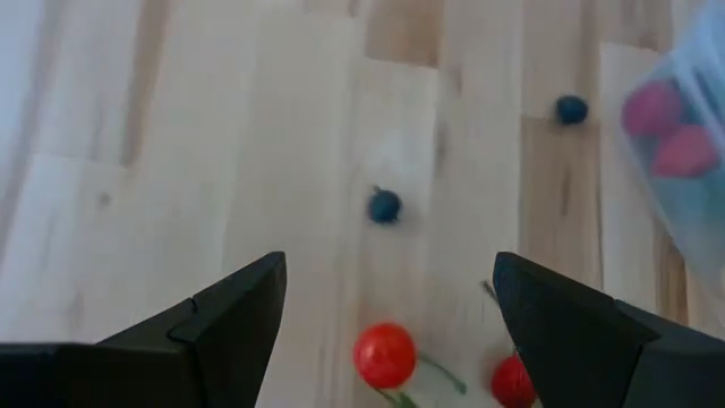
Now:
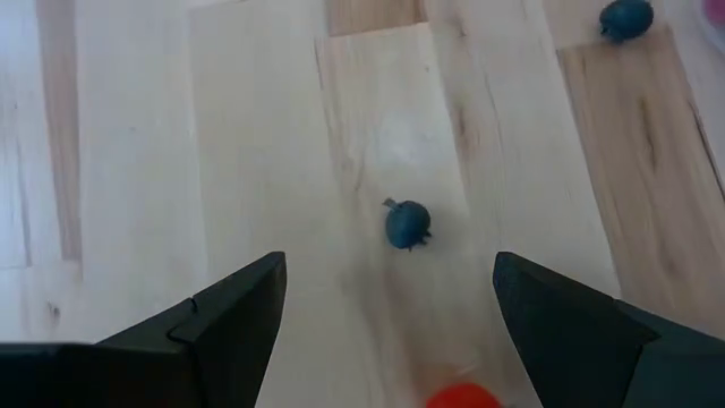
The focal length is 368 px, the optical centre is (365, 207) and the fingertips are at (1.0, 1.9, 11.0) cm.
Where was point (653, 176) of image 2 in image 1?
[560, 221]
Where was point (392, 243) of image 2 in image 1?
[370, 217]
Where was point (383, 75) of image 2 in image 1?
[395, 98]
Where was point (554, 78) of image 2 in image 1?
[514, 135]
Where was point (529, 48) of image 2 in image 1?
[504, 108]
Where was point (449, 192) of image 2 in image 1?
[419, 193]
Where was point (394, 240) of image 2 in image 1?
[372, 216]
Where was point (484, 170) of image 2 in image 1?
[447, 185]
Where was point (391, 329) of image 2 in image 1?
[354, 277]
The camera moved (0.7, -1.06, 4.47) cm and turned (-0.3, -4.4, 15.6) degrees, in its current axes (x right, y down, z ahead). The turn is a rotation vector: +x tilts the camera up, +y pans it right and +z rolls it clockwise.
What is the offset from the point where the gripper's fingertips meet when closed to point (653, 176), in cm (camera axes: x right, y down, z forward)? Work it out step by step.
Match in image 1: (560, 221)
Lens distortion: small
Without the rotation = (560, 221) rotated by (0.3, 4.4, -15.6) degrees = (594, 160)
Shift in x = 594 - 653 = -59 px
Pixels from centre = 594 - 365 = 229 px
Depth = (focal length · move right - pixels from centre · move ahead) / shift = (368 · 0.7 - 229 · 4.47) / (-59) = (257.6 - 1023.63) / (-59) = -766.03 / (-59) = 13.0 cm
Right of the camera = (x - centre x) · depth / focal length = (653 - 365) · 13.0 / 368 = 10.2 cm
Down from the camera = (y - centre y) · depth / focal length = (176 - 207) · 13.0 / 368 = -1.1 cm
Offset = (right, down, depth) - fingertips = (10.2, -1.1, 13.0) - (1.0, 1.9, 11.0) = (9.2, -3.0, 2.0) cm
Is that point where the fingertips would close? no
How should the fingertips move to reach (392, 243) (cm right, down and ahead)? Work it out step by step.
Match in image 1: (370, 217)
Lens distortion: small
Without the rotation = (370, 217) rotated by (0.3, 4.4, -15.6) degrees = (400, 210)
Shift in y = 210 - 243 = -33 px
Pixels from centre = 210 - 207 = 3 px
Depth = (focal length · move down - pixels from centre · move ahead) / shift = (368 · (-1.06) - 3 · 4.47) / (-33) = (-390.08 - 13.41) / (-33) = -403.49 / (-33) = 12.2 cm
Right of the camera = (x - centre x) · depth / focal length = (392 - 365) · 12.2 / 368 = 0.9 cm
Down from the camera = (y - centre y) · depth / focal length = (243 - 207) · 12.2 / 368 = 1.2 cm
Offset = (right, down, depth) - fingertips = (0.9, 1.2, 12.2) - (1.0, 1.9, 11.0) = (-0.1, -0.7, 1.2) cm
Is that point where the fingertips would close? maybe
